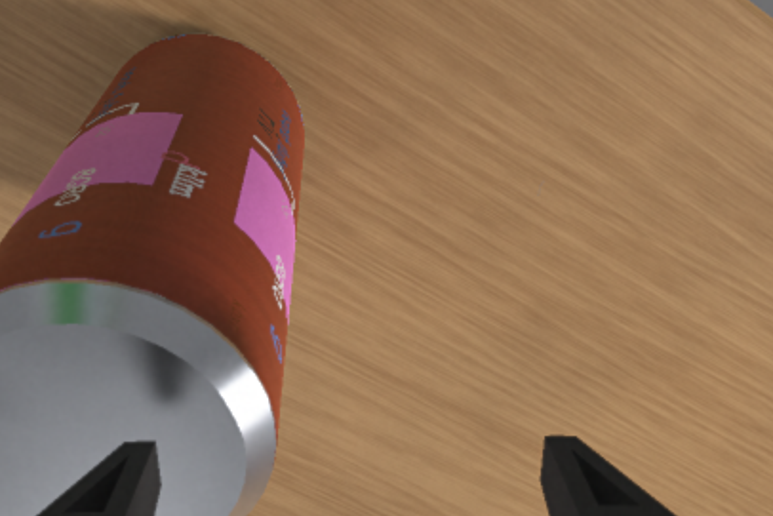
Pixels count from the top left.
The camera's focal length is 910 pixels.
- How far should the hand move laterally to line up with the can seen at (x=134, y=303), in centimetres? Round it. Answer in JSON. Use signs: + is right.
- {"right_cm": -3}
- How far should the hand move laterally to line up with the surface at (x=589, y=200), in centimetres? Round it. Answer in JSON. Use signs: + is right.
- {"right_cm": 7}
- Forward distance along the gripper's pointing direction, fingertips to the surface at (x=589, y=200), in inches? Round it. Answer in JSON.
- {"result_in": 6}
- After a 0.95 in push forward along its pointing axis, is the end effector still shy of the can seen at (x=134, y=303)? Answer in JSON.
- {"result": false}
